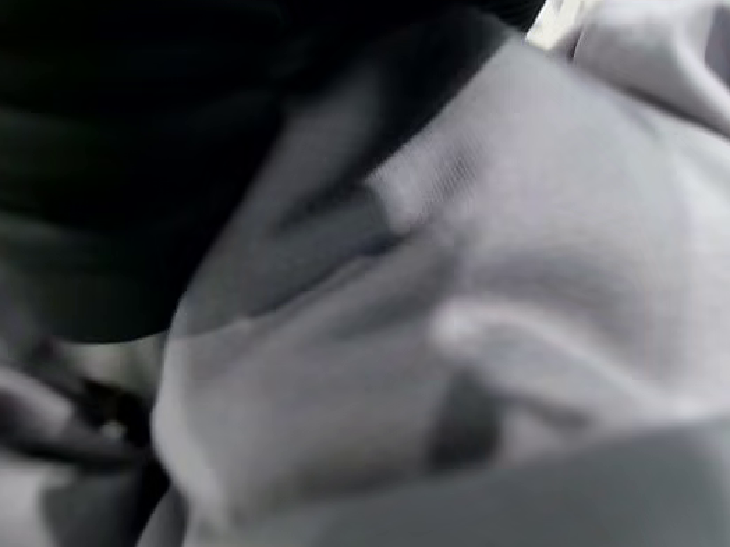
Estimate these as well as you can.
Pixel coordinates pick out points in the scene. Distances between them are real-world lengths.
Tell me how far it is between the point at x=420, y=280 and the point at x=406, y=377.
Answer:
1.3 centimetres
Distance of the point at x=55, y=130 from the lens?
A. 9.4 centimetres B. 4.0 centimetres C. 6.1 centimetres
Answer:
C.
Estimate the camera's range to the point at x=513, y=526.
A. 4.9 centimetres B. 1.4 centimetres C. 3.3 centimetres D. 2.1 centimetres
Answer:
A.
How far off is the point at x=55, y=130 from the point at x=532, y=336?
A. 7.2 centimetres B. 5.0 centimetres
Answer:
A.
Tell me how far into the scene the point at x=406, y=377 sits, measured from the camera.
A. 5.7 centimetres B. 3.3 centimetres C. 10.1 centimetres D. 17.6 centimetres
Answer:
A.
